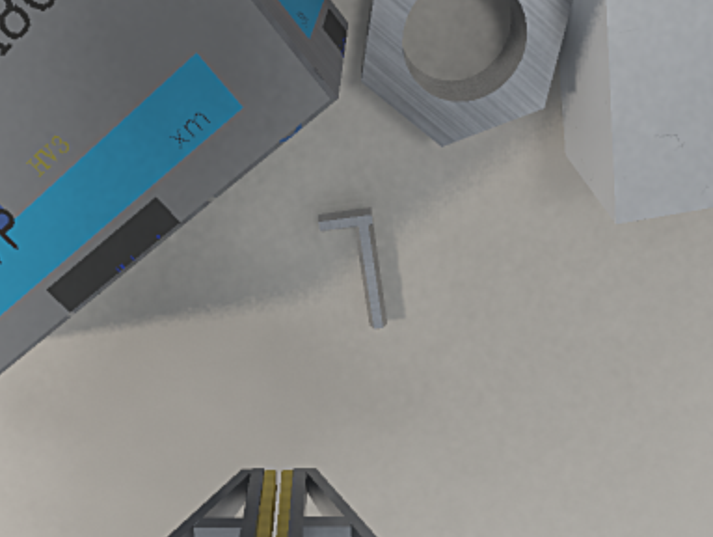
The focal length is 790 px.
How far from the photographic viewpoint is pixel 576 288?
0.210 metres

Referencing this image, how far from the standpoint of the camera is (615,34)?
0.461ft

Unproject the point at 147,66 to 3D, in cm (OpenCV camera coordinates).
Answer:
(-3.0, -2.9, 11.5)

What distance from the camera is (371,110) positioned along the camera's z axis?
0.191 metres

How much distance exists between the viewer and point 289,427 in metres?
0.230

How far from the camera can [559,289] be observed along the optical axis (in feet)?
0.690

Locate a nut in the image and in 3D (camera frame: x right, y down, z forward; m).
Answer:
(518, 56), at (0.033, -0.043, 0.169)

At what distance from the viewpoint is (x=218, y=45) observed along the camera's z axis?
0.114m

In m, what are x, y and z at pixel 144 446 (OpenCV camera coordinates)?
(-0.064, 0.054, 0.234)

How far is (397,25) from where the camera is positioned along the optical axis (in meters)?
0.163

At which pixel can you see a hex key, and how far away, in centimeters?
(365, 256), 20.2 centimeters

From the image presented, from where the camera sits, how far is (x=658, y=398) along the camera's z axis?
224 mm
